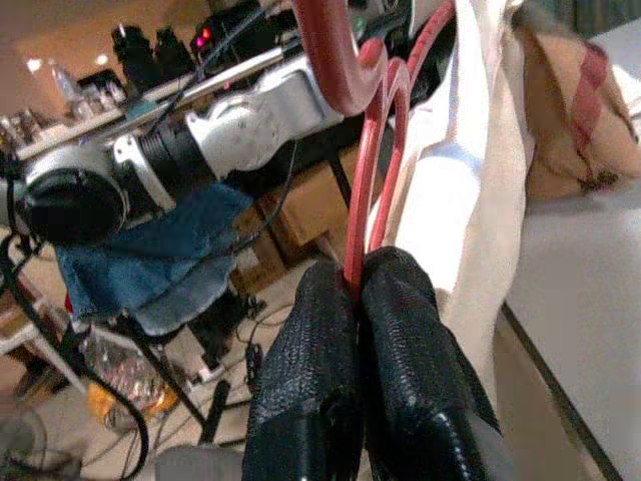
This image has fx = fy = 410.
Q1. How much extra depth does the point at x=128, y=320 have over the point at x=99, y=243, in mm? Answer in a sentence.
A1. Relative to the camera, the point at x=128, y=320 is deeper than the point at x=99, y=243 by 629 mm.

Q2. Which is nearer to us in this shot, the point at x=579, y=253 or the point at x=213, y=141? Answer in a sentence.
A2. In this photo, of the point at x=579, y=253 and the point at x=213, y=141, the one closer to the camera is the point at x=579, y=253.

Q3. Judging by depth only, is the point at x=604, y=370 nearer to the viewer than the point at x=188, y=130? Answer yes or no.
A3. yes

Q4. Roughly how far is the point at x=213, y=141 from the point at x=604, y=370 in the actual scene, in mm? Answer in a sentence.
A4. The 3D distance between the point at x=213, y=141 and the point at x=604, y=370 comes to 283 mm.

Q5. Where along the depth axis is the point at x=107, y=165, counting from the camera, in mm? Answer in a sentence.
A5. The camera depth at the point at x=107, y=165 is 302 mm.

